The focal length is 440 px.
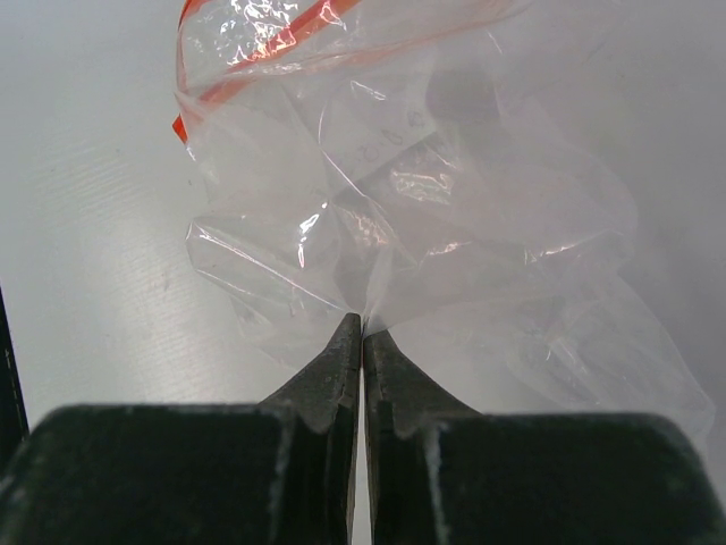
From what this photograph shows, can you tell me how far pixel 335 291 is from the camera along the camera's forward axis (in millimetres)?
274

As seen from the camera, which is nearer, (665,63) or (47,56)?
(665,63)

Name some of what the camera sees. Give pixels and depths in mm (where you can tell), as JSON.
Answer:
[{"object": "table", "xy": [91, 228], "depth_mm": 298}, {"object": "red-orange zip strip", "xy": [268, 51], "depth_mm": 320}, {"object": "clear zip-top bag", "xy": [453, 193]}]

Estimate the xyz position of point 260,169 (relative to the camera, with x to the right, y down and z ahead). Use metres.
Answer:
(-0.072, -0.070, 0.301)

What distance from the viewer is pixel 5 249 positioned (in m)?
0.299

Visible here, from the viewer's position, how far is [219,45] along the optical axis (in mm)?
323

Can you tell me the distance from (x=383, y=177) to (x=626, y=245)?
0.158 m

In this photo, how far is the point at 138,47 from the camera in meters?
0.329

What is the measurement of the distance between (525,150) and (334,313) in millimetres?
165

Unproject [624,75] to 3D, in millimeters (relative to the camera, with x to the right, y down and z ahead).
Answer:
(177, -135, 301)

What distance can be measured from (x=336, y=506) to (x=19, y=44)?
432 millimetres

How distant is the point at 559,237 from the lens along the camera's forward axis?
0.275 metres

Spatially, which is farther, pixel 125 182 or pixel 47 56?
pixel 47 56

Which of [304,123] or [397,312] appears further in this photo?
[304,123]

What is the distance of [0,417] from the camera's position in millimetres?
274

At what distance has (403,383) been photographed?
0.093 m

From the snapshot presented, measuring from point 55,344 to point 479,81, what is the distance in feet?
1.089

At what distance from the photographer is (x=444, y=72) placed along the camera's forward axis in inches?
12.18
